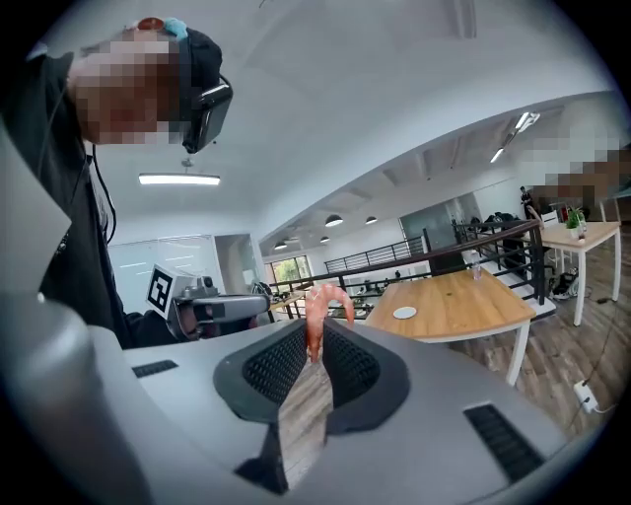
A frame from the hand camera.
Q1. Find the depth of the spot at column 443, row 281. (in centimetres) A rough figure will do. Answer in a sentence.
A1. From the lens, the spot at column 443, row 281 is about 107 centimetres away.

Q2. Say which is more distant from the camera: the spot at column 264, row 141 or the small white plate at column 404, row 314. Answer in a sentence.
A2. Seen from the camera, of the spot at column 264, row 141 and the small white plate at column 404, row 314 the further one is the spot at column 264, row 141.

